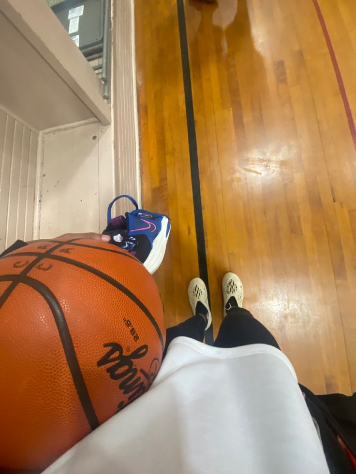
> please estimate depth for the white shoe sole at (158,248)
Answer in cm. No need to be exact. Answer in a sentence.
Relative to the camera, the white shoe sole at (158,248) sits at a depth of 98 cm.
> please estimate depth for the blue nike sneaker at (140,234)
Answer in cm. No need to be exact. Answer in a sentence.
Relative to the camera, the blue nike sneaker at (140,234) sits at a depth of 93 cm.
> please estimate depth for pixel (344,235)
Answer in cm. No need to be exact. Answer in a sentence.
Relative to the camera, pixel (344,235) sits at a depth of 104 cm.
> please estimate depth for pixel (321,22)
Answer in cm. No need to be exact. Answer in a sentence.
Relative to the camera, pixel (321,22) sits at a depth of 129 cm.
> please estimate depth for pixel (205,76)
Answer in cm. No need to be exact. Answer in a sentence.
Relative to the camera, pixel (205,76) sits at a depth of 132 cm.
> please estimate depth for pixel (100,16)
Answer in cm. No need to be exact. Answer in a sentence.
Relative to the camera, pixel (100,16) sits at a depth of 110 cm.
